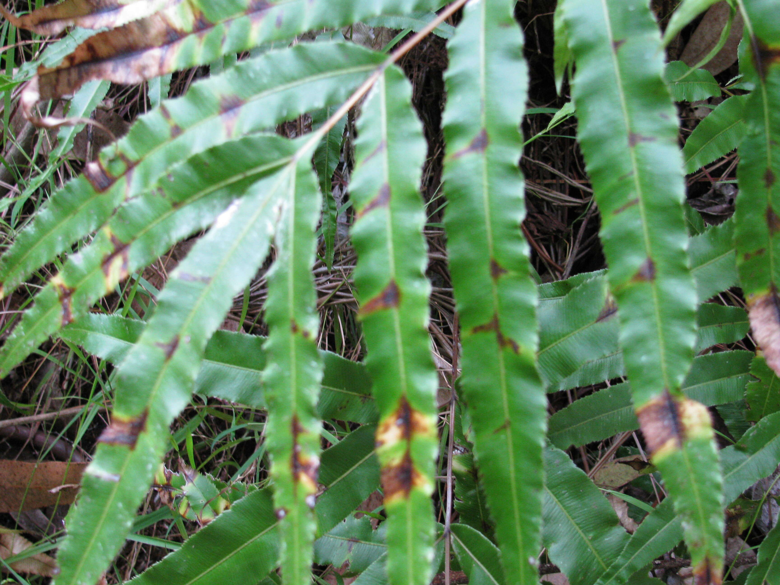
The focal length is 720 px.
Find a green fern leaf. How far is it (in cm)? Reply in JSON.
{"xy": [232, 367], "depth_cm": 21.1}
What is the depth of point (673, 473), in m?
0.14
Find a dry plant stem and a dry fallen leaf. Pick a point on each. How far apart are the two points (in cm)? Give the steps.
Dry plant stem: at (610, 451), depth ≈ 29.7 cm
Dry fallen leaf: at (621, 472), depth ≈ 29.4 cm
Gap in the image plane ≈ 0.8 cm
Depth gap = 29.7 − 29.4 = 0.3 cm
Straight-line distance = √(gap in the image plane² + depth gap²) = √(0.8² + 0.3²) = 0.9 cm
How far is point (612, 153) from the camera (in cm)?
14.6
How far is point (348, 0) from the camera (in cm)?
15.9
